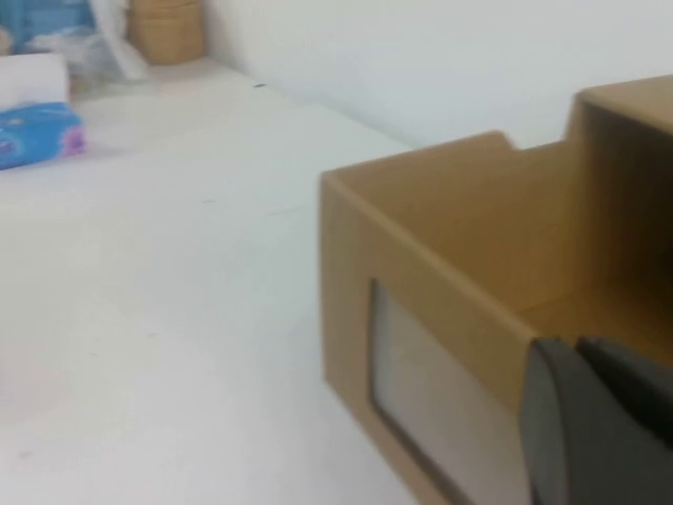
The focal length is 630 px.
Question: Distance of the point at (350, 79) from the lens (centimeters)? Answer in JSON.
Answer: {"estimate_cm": 102.9}

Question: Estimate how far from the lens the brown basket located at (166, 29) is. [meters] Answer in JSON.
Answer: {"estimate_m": 1.286}

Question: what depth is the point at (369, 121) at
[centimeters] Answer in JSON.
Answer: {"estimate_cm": 102.1}

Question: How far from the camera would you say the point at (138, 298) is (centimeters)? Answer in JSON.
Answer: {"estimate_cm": 61.4}

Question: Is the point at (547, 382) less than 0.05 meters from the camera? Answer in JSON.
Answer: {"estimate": false}

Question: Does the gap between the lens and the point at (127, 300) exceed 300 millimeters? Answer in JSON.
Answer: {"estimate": true}

